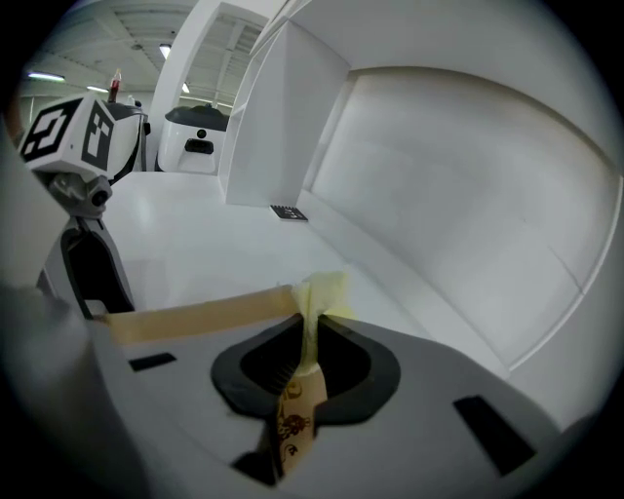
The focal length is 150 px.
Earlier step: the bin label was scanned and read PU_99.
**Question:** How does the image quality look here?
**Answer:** The picture is slightly soft and strongly curved by a fisheye lens, with dark corners.

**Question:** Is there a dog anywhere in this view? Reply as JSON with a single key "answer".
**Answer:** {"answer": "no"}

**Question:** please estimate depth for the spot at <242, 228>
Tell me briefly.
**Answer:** Close to 0.295 meters.

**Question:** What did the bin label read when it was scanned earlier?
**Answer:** The bin label read PU_99.

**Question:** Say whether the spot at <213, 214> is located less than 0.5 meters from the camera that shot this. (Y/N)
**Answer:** Y

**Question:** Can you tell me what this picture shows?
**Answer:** A wide-angle view shows a grey and black gripper holding a tan, brown-patterned item and some pale yellow material over a white surface, with a cube bearing black-and-white markers on the left and white machines in the background.

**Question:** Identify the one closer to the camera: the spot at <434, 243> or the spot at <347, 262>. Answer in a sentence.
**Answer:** The nearer one is the spot at <434, 243>.

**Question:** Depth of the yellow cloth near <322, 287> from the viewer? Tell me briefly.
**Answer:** About 0.106 meters from the camera.

